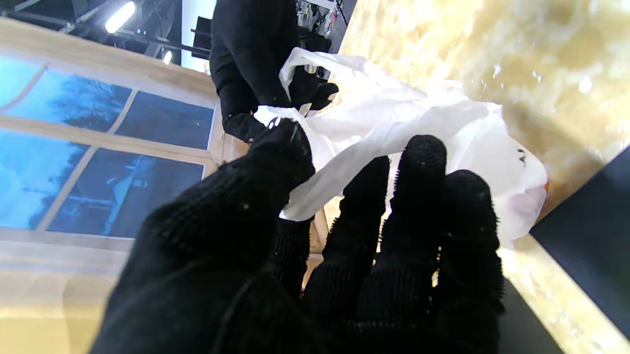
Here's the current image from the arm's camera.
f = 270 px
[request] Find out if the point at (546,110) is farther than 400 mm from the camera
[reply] No.
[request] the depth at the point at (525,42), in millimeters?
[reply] Estimated at 283 mm.
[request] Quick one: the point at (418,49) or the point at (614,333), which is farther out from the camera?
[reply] It's the point at (418,49).
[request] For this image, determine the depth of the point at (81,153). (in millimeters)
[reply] The camera is 615 mm from the point at (81,153).
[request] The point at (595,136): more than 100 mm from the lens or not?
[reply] Yes.
